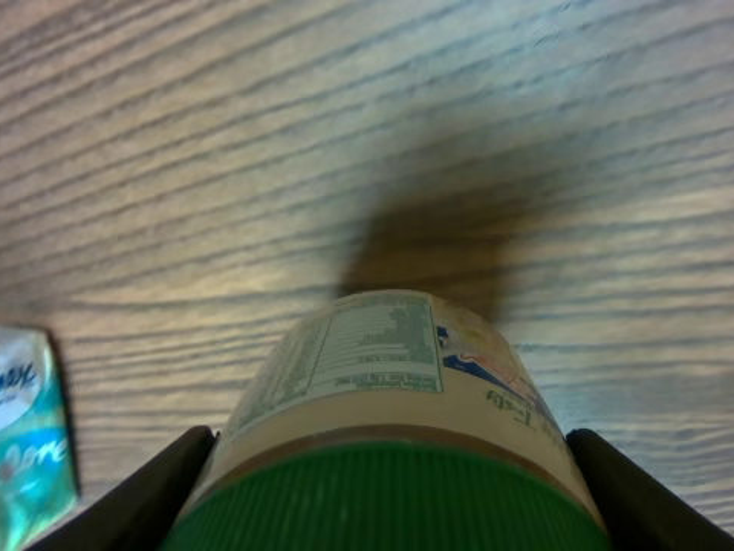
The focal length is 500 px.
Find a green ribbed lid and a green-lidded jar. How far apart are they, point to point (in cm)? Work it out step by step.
Green ribbed lid: at (375, 496), depth ≈ 5.7 cm
Green-lidded jar: at (392, 450), depth ≈ 6.3 cm
Offset in the image plane ≈ 0.4 cm
Depth offset = 6.3 − 5.7 = 0.6 cm
Straight-line distance = √(offset in the image plane² + depth offset²) = √(0.4² + 0.6²) = 0.7 cm
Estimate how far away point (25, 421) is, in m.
0.17
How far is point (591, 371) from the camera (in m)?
0.15
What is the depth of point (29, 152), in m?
0.16
